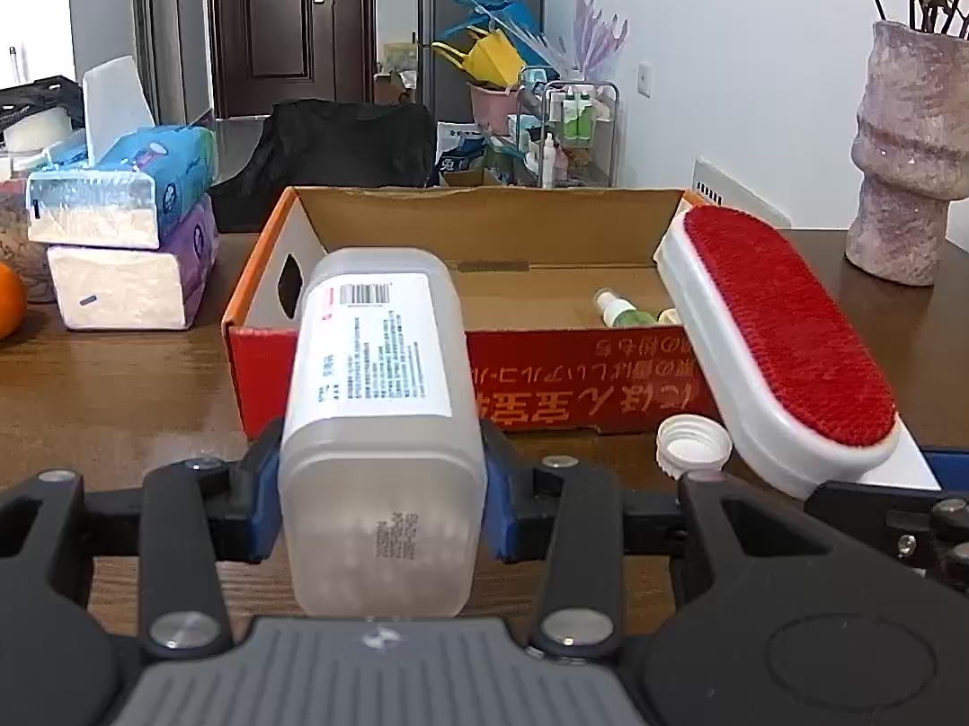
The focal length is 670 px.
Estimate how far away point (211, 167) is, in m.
0.539
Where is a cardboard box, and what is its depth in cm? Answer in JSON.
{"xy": [529, 255], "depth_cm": 55.4}
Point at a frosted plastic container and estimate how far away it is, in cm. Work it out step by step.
Pixel: (379, 470)
Edges: (283, 433), (479, 433)
Span in the image = 479 - 283 = 196 px
Actual span ≈ 3.6 cm
Distance from the camera = focal length · actual span / span in the image = 670 · 3.6 / 196 = 12.3 cm
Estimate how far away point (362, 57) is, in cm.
467.4
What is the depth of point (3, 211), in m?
0.471
